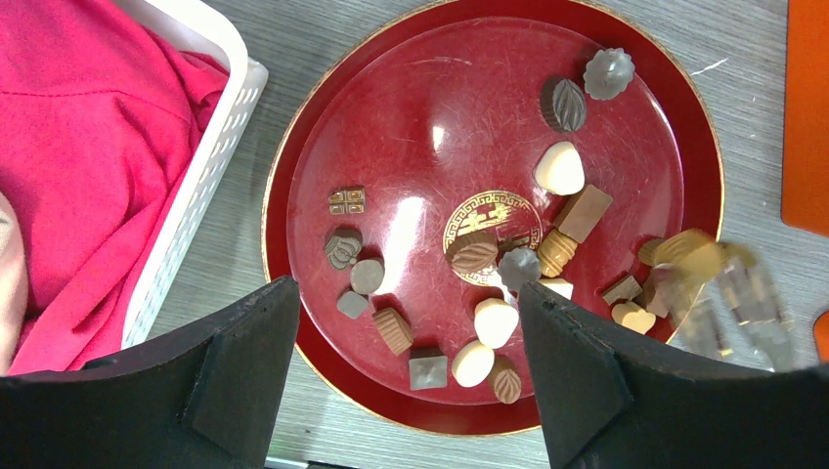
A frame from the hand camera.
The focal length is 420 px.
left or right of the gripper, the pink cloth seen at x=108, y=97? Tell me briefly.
For alignment with the pink cloth seen at x=108, y=97, the direction of travel is left.
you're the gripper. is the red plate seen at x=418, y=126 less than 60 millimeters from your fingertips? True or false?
false
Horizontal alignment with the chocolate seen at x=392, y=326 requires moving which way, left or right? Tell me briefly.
From the hand's current position, the chocolate seen at x=392, y=326 is to the left.
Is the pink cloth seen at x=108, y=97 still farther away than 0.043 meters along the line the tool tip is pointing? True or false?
true
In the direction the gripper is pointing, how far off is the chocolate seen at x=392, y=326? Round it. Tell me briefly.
To be level with the chocolate seen at x=392, y=326, the gripper must still advance 2 inches.
